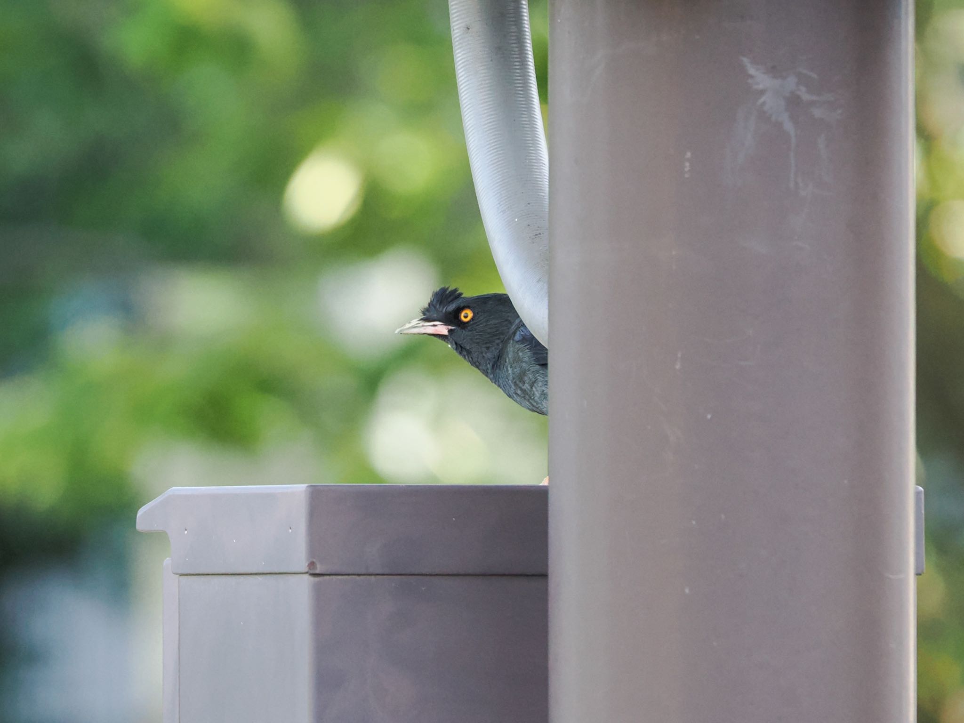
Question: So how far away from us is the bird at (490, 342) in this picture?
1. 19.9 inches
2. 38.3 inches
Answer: 2. 38.3 inches

